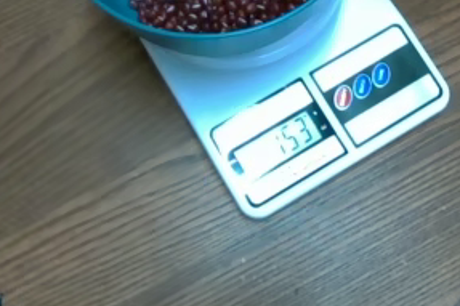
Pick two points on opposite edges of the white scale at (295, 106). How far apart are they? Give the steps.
Actual size ≈ 15.1 cm
Edges: (198, 134), (400, 16)
Size in the image = √((400 − 198)² + (134 − 16)²) = 234 px
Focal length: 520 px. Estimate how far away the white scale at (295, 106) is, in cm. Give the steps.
Distance from the camera = focal length × actual size / size in the image = 520 × 15.1 / 234 = 33.6 cm
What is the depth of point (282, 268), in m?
0.319
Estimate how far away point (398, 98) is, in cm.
32.8
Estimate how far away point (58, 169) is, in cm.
34.0
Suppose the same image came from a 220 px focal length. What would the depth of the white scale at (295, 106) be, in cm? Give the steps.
Distance from the camera = focal length × actual size / size in the image = 220 × 15.1 / 234 = 14.2 cm
